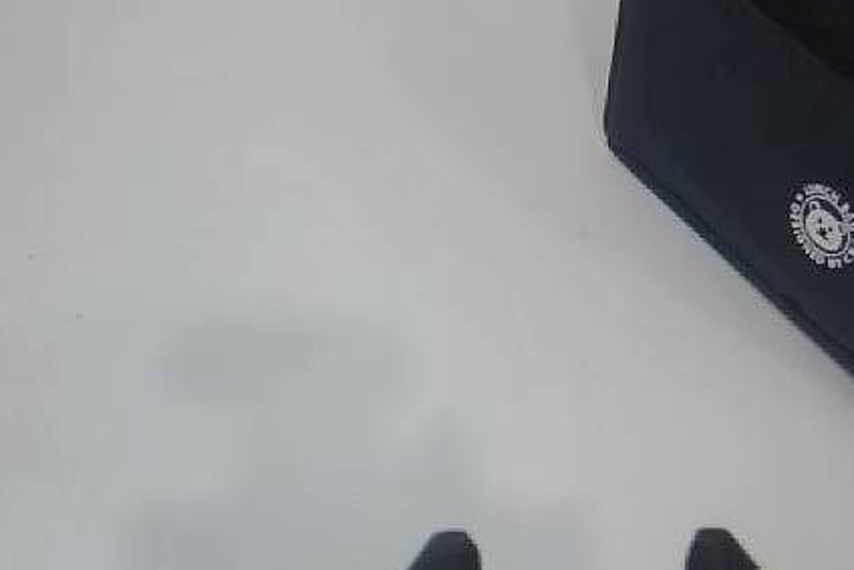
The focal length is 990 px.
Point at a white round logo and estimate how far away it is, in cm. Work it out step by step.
Pixel: (826, 230)
Edge pixels: (805, 186), (844, 265)
Size in pixels = sqrt((844 - 805)^2 + (265 - 186)^2) = 88 px
Actual size ≈ 2.7 cm
Distance = focal length * actual size / size in pixels = 990 * 2.7 / 88 = 30.4 cm
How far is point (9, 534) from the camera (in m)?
0.291
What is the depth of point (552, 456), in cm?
31.1
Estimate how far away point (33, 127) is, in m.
0.405
